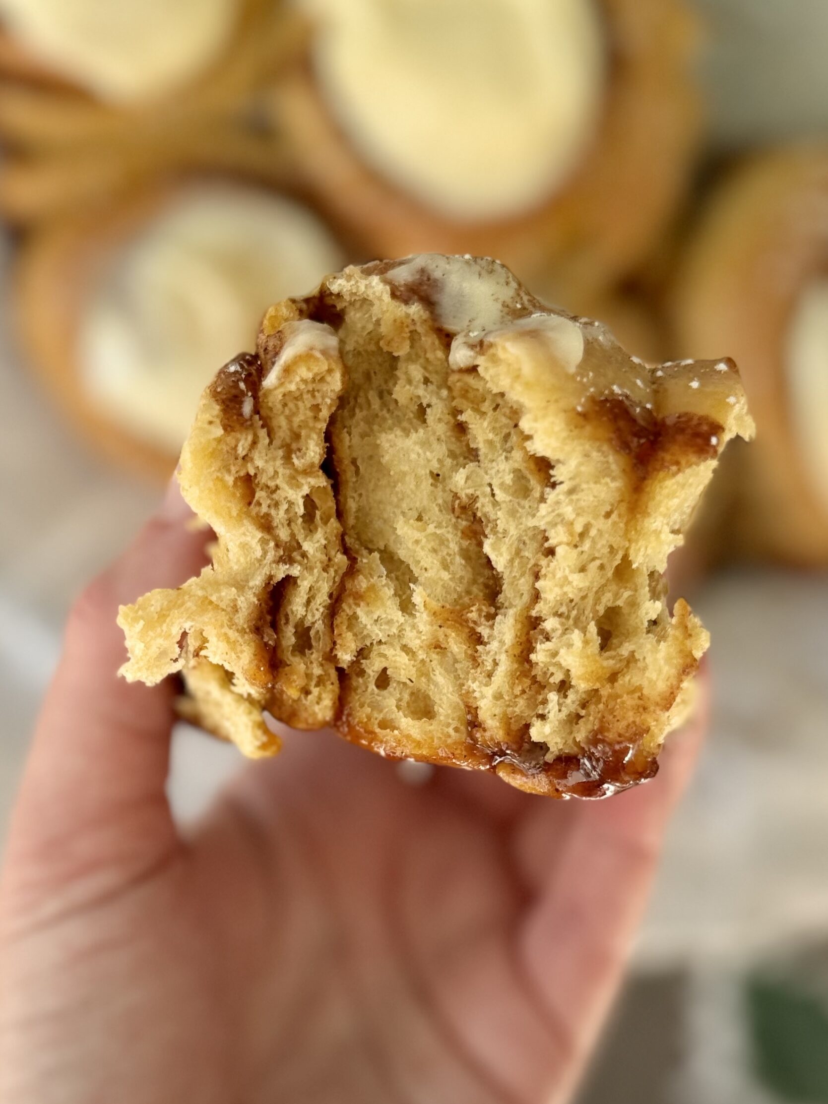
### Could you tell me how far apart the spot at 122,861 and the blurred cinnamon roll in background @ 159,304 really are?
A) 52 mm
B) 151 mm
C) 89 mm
B

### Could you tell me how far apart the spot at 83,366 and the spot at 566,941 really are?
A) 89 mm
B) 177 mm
B

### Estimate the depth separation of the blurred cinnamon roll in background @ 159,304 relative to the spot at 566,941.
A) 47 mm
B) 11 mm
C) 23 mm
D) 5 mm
A

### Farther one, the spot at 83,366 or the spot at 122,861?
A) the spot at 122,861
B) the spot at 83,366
B

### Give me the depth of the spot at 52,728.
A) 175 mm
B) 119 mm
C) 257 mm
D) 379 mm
C

